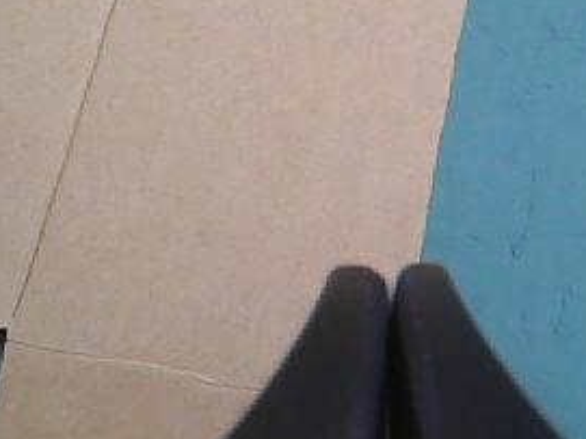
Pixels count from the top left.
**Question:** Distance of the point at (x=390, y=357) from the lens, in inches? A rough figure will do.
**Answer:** 4 in.

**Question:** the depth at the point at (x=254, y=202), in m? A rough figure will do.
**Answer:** 0.29 m.

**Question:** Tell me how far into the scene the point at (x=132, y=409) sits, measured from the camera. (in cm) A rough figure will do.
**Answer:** 28 cm.

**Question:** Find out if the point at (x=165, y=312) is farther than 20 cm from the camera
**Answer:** Yes.

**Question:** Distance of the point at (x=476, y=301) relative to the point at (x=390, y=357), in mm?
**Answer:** 195 mm.

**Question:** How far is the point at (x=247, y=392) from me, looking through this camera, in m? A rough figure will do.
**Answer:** 0.28 m.

